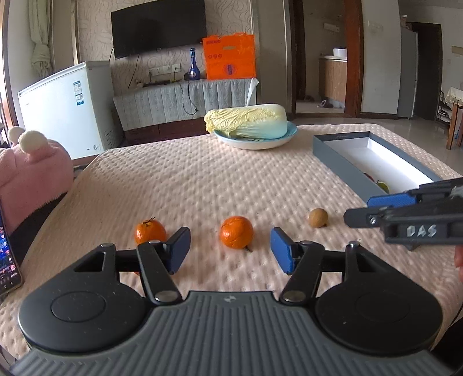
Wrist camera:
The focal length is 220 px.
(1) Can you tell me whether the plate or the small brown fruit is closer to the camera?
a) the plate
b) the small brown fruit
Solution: b
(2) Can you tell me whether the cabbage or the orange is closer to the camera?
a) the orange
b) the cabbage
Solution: a
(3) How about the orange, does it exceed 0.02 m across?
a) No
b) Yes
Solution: b
